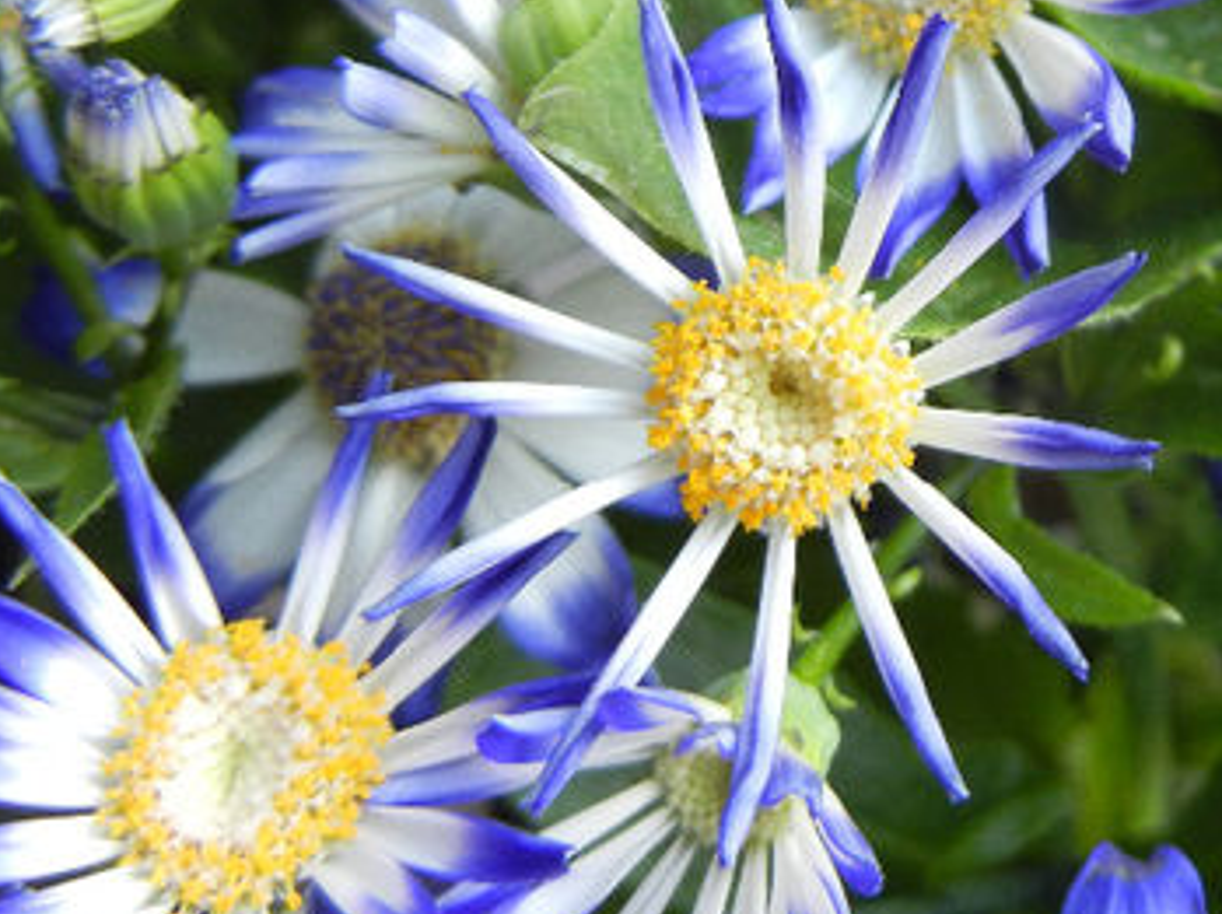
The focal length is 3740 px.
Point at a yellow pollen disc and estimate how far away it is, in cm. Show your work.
Location: (243, 768)
Edge pixels: (159, 887), (334, 642)
Span in pixels = √((334 - 159)² + (887 - 642)²) = 301 px
True span ≈ 1.4 cm
Distance = focal length × true span / span in pixels = 3740 × 1.4 / 301 = 17.4 cm
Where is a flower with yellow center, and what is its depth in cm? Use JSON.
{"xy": [768, 393], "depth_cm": 17.7}
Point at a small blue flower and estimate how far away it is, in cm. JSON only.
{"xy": [194, 768], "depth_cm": 18.0}
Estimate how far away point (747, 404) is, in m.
0.176
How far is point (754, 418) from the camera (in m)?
0.176
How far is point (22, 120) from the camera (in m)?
0.195
